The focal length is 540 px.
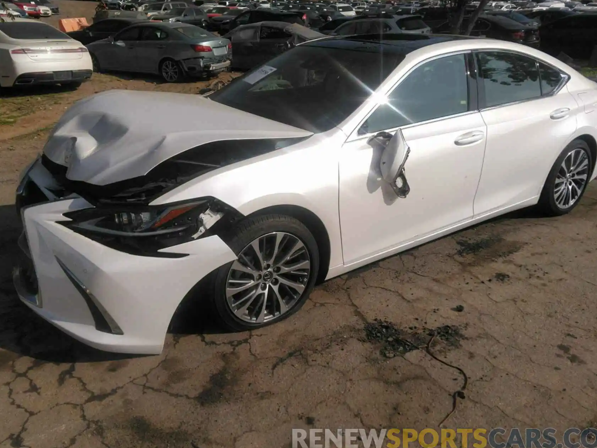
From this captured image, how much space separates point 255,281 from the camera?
3.09m

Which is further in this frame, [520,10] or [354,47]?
[520,10]

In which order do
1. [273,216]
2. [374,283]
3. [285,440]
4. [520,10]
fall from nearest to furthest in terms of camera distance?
[285,440] < [273,216] < [374,283] < [520,10]

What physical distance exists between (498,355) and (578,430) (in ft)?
1.92

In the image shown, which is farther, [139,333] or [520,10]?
[520,10]

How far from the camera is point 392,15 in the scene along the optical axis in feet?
51.9

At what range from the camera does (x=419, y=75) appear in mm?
3705

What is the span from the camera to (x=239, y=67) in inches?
574

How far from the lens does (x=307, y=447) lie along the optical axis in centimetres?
252

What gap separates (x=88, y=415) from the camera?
263 centimetres

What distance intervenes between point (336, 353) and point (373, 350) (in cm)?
22

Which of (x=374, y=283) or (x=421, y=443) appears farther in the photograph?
(x=374, y=283)

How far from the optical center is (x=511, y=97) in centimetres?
424

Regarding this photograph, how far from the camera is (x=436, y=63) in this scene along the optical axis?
3.81m

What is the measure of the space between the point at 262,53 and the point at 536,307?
38.4 ft

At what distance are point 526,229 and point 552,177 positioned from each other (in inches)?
19.9

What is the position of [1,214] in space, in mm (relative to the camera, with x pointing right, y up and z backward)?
(-2633, 84, -4801)

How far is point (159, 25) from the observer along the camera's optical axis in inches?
505

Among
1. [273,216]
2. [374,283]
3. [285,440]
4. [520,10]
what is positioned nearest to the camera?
[285,440]

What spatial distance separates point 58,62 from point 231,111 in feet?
26.0

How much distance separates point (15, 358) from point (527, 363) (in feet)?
9.36

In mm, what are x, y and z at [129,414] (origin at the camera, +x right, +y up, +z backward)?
(-819, -925, -2643)

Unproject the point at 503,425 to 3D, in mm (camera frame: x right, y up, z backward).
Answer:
(1000, -984, -2651)
